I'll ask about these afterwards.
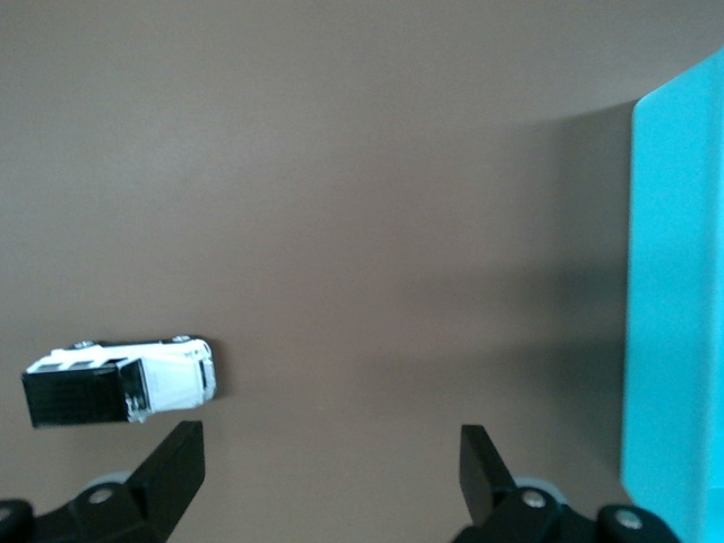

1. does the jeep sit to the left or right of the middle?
left
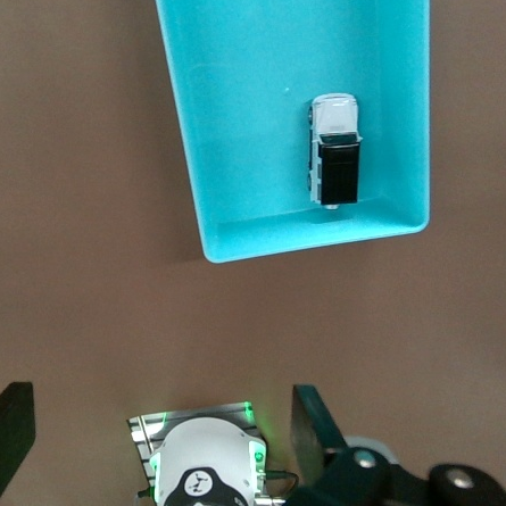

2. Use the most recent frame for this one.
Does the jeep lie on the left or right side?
right
